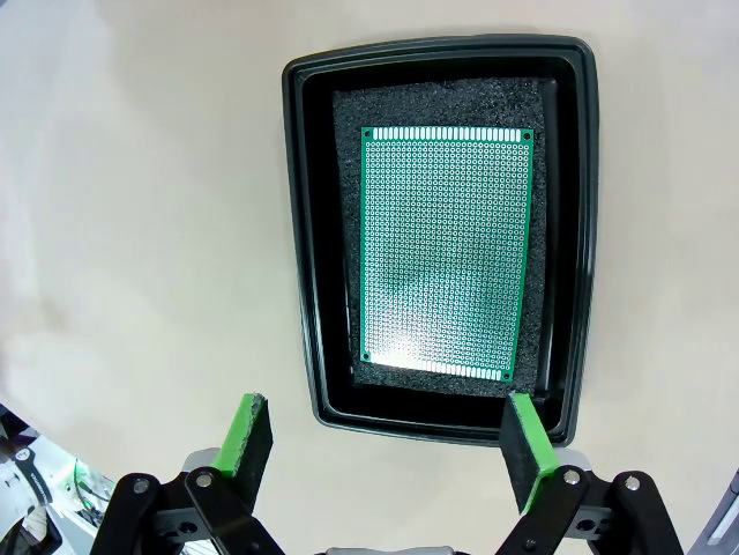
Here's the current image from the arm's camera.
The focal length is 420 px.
Need to know if pixel 519,98 is further from the camera than pixel 291,429.
A. Yes
B. No
Answer: B
Checking: how far is pixel 679,362 from my camera right now?
A. 18 centimetres
B. 39 centimetres
Answer: A
Looking at this photo, what's the depth of pixel 211,383?
A. 28 centimetres
B. 57 centimetres
Answer: A
Determine the distance from pixel 211,383 to pixel 679,362.
A. 4 centimetres
B. 8 centimetres
C. 30 centimetres
D. 15 centimetres
Answer: C
Need depth of pixel 128,421 from the camera.
A. 21 centimetres
B. 8 centimetres
C. 13 centimetres
D. 34 centimetres
Answer: D
For the log: distance between pixel 128,421 and pixel 291,429?
A. 19 centimetres
B. 158 centimetres
C. 78 centimetres
D. 39 centimetres
Answer: A
Has pixel 255,199 got more than 10 centimetres of space between it and the camera?
A. No
B. Yes
Answer: B
